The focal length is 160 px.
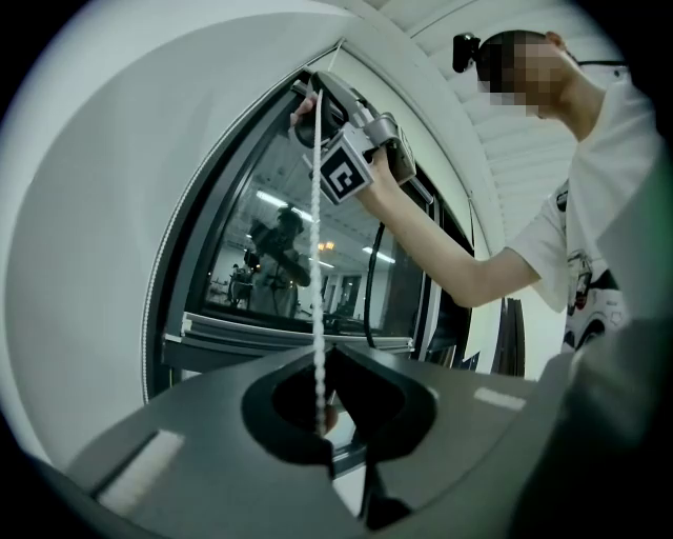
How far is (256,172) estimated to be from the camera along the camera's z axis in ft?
1.022

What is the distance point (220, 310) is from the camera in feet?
0.866

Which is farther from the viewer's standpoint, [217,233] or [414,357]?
[414,357]

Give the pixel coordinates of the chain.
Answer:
(314, 263)

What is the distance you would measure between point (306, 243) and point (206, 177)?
0.835 feet

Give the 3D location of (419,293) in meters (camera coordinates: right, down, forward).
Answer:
(0.360, 0.107, 0.628)

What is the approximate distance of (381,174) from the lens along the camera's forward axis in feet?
0.579

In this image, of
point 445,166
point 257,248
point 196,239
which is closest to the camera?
point 196,239

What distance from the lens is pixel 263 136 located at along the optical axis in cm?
30.3

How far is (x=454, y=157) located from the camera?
3.028 ft

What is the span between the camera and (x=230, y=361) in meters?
0.248

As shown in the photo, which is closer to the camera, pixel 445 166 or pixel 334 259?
pixel 334 259

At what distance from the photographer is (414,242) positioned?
0.202 meters

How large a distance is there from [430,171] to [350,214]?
60.1cm

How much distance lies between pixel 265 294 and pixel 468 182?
1778 millimetres

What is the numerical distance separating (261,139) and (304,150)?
259mm

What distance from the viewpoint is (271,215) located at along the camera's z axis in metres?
0.333

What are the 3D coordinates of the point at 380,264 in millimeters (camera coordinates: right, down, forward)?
(151, -11, 516)
